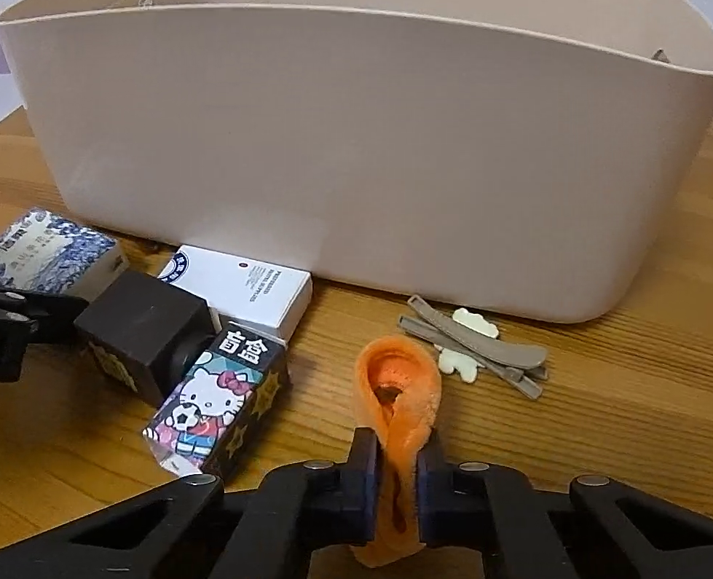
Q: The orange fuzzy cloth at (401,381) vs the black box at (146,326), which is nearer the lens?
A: Looks like the orange fuzzy cloth.
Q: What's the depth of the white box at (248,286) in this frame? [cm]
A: Roughly 20.5 centimeters.
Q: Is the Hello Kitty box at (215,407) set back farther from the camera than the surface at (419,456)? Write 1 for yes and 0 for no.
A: 1
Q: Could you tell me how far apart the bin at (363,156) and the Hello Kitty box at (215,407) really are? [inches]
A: They're about 3.4 inches apart.
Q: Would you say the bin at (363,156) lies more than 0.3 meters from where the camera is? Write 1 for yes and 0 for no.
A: 0
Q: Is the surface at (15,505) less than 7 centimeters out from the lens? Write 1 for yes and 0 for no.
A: 0
